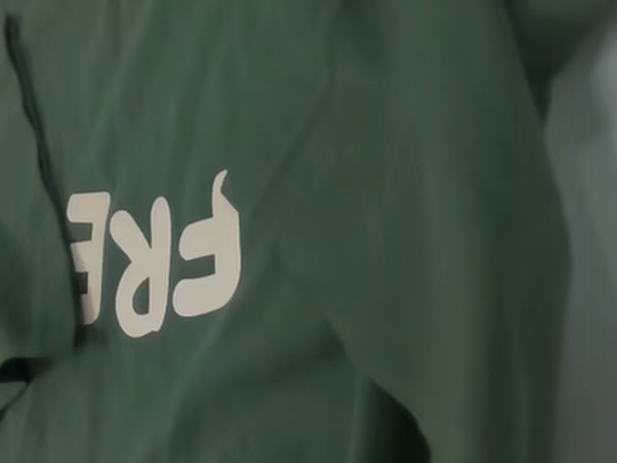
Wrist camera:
Let me know the depth of the letters near <158, 265>. Use centimeters.
About 33.2 centimeters

i need the depth for the surface at <177, 412>
Use centimeters.
About 30.7 centimeters

With the surface at <613, 35> as zero, what's the depth of the surface at <368, 77> (centimeters)?
About 4.0 centimeters

